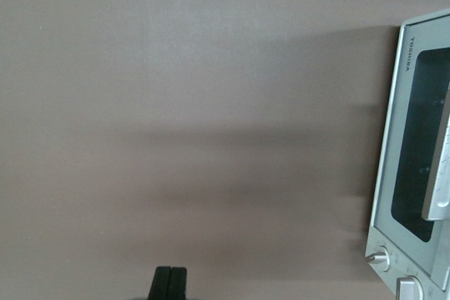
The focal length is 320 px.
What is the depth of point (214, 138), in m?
0.51
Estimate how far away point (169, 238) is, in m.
0.56
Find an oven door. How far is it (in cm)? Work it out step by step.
Pixel: (419, 178)
Endpoints: (415, 262), (418, 22)
Size in the image = √((418 - 415)² + (262 - 22)²) = 240 px
True size ≈ 30.2 cm
Depth = focal length · true size / size in the image = 320 · 30.2 / 240 = 40.3 cm
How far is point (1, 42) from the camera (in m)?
0.48
